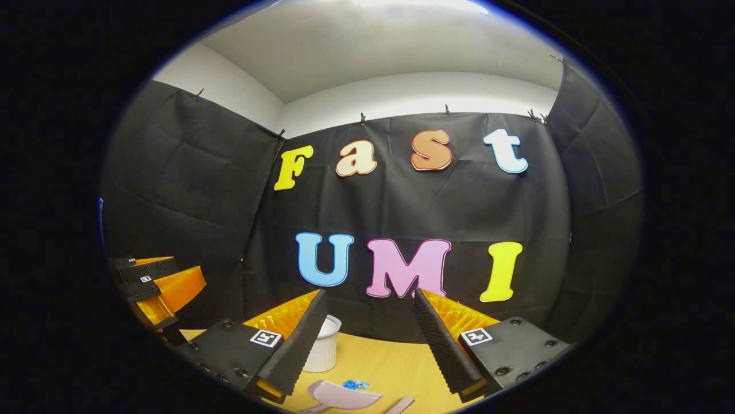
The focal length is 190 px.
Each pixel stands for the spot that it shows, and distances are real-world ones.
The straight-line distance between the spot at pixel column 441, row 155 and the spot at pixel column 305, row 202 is 781 millimeters.
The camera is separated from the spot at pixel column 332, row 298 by 806 millimeters.
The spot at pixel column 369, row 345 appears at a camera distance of 627 millimeters.
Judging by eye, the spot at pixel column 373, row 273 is 777 millimeters from the camera.
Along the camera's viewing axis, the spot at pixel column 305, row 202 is 1000 millimeters out.
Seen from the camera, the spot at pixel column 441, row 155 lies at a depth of 817 millimeters.
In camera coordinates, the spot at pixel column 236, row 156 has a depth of 925 millimeters.
